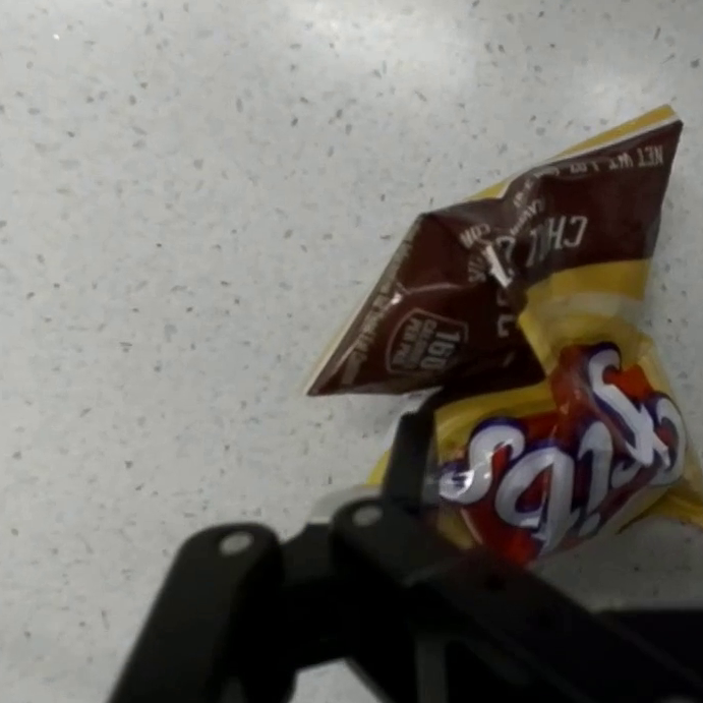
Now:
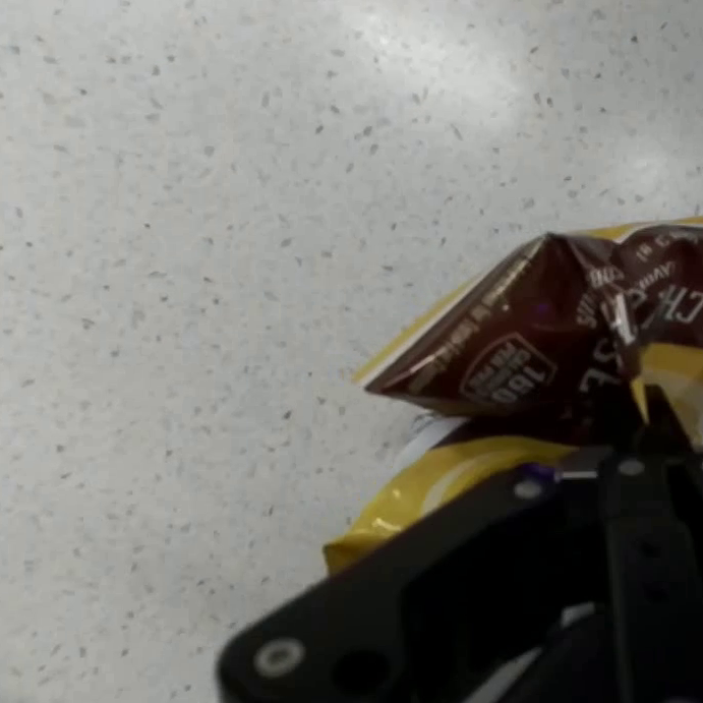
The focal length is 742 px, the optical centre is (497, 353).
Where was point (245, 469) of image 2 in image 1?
[298, 447]
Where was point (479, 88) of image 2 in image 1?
[433, 50]
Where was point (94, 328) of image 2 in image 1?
[132, 349]
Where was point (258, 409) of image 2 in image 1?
[297, 391]
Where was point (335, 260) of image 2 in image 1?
[336, 241]
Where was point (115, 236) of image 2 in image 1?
[132, 261]
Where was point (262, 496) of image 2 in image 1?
[319, 468]
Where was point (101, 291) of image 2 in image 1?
[131, 314]
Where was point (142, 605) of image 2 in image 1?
hidden
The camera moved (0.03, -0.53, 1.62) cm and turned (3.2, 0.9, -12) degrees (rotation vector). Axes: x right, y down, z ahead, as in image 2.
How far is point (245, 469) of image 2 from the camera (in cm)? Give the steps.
In image 1: (298, 447)
Lens distortion: small
Corrected for the turn = (298, 447) rotated by (-3.2, -0.9, 12) degrees = (264, 444)
Shift in y = 444 - 469 = -25 px
Pixels from centre = 444 - 353 = 91 px
Depth = (focal length * move down - pixels from centre * move ahead) / shift = (742 * (-0.53) - 91 * 1.62) / (-25) = (-393.26 - 147.42) / (-25) = -540.68 / (-25) = 21.6 cm
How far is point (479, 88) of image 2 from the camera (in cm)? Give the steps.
In image 1: (433, 50)
Lens distortion: small
Corrected for the turn = (433, 50) rotated by (-3.2, -0.9, 12) degrees = (482, 89)
Shift in x = 482 - 479 = 3 px, too small to triangulate
Depth by eye: about 21.7 cm
